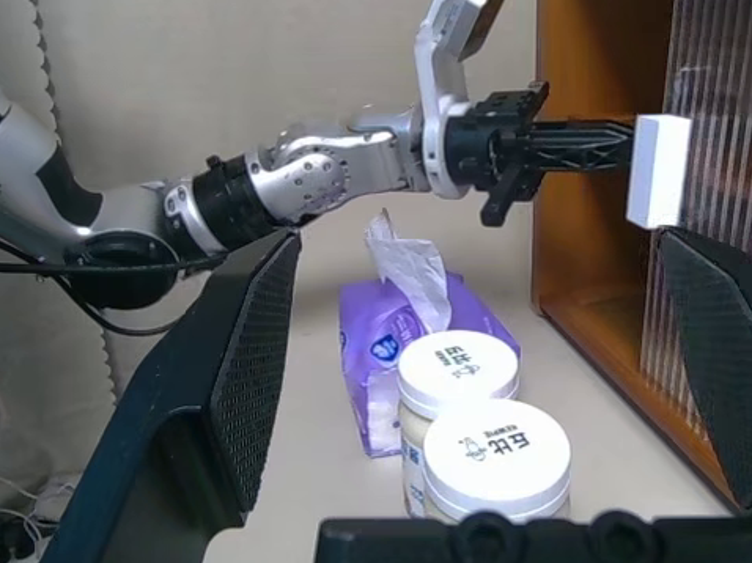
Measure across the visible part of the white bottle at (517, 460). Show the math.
Real size: about 5.1 cm
Edges: (425, 460), (570, 460)
Size in the image = 570 - 425 = 145 px
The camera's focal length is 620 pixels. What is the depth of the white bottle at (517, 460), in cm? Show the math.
Distance from the camera = focal length * real size / size in the image = 620 * 5.1 / 145 = 21.8 cm
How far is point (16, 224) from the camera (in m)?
0.34
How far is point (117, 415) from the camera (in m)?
0.07
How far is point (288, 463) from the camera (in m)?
0.34
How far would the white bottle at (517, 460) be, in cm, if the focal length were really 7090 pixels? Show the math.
Distance from the camera = focal length * real size / size in the image = 7090 * 5.1 / 145 = 249.4 cm
